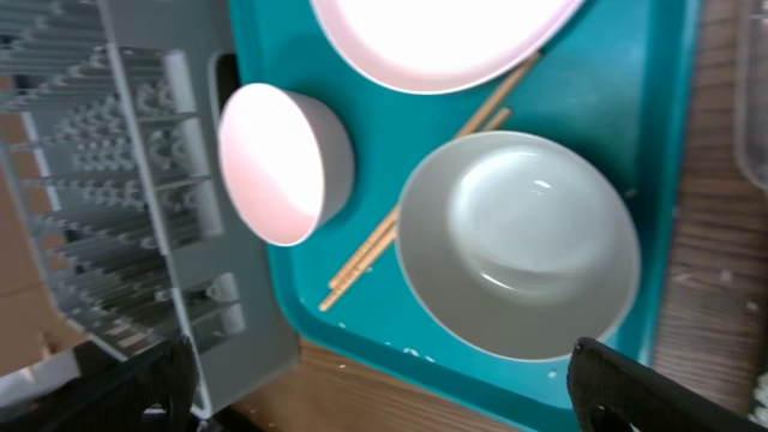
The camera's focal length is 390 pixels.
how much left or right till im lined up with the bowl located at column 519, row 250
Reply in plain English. Roughly 8.2 centimeters to the right for the bowl located at column 519, row 250.
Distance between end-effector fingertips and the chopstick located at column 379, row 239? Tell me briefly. Looks like 20.3 centimeters.
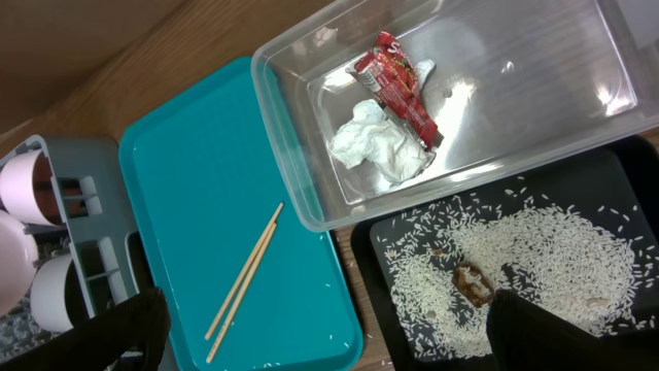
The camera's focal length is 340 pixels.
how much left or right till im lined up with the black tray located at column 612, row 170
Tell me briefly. Roughly 25.6 centimeters to the right for the black tray.
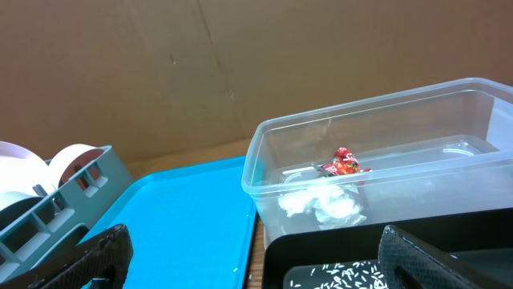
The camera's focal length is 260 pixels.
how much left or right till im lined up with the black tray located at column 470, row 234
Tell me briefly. Roughly 20.6 centimeters to the right for the black tray.
